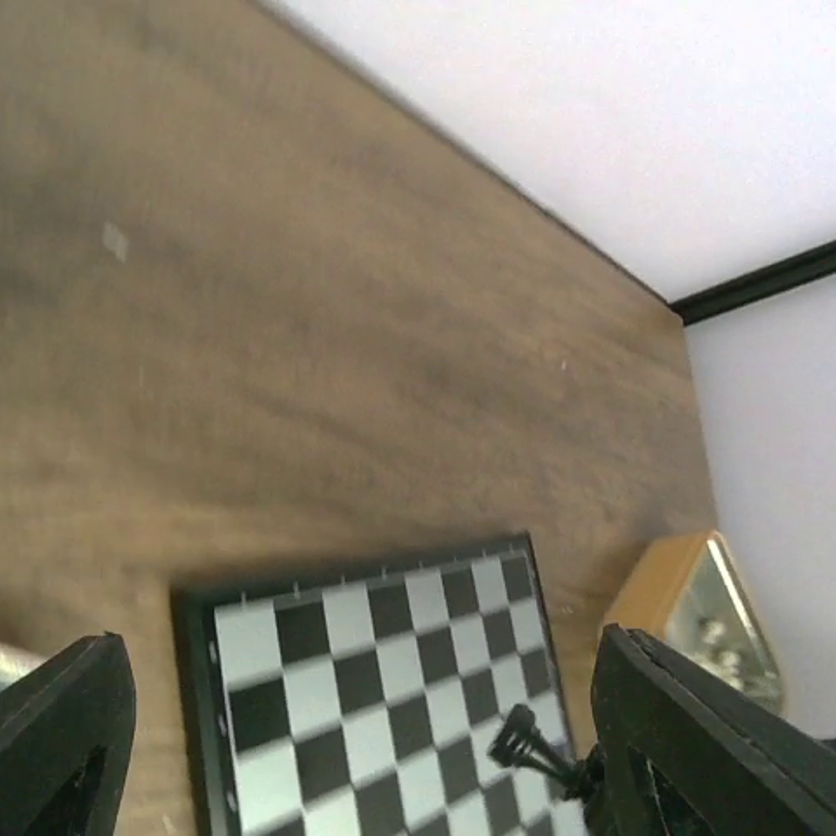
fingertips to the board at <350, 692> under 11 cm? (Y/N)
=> N.
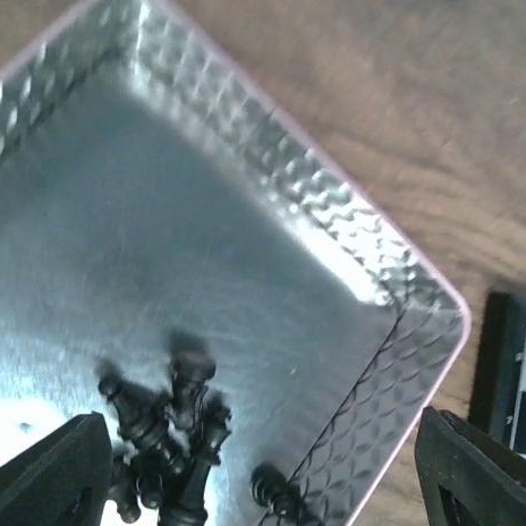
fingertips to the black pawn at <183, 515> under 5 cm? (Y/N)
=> N.
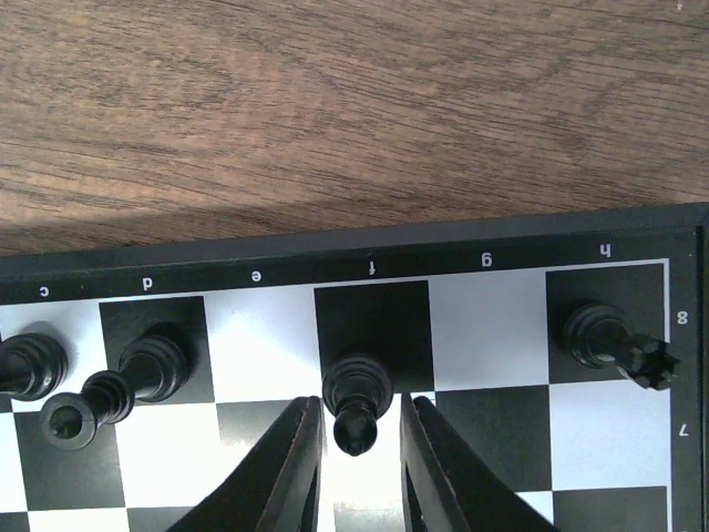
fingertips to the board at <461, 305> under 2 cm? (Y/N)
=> N.
